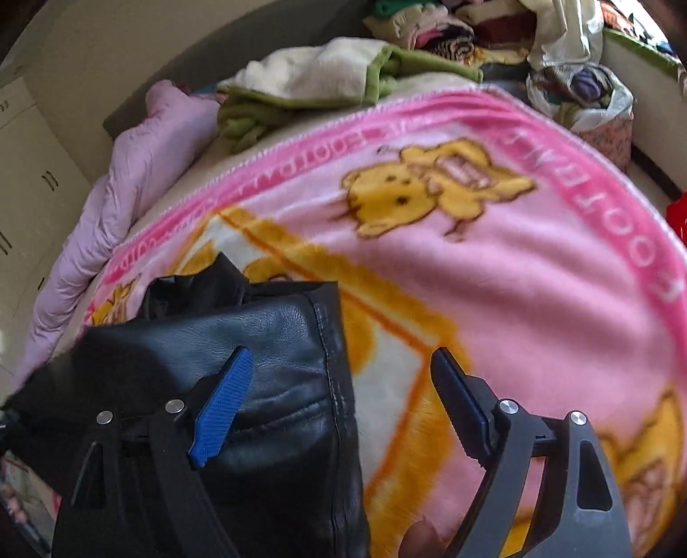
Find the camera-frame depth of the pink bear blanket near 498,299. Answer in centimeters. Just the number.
16.6

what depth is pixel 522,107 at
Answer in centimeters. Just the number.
31.8

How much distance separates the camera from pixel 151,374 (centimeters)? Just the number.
11.9

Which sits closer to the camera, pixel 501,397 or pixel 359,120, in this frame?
pixel 501,397

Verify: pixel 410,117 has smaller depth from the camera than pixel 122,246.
yes

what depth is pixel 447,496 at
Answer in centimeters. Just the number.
10.7

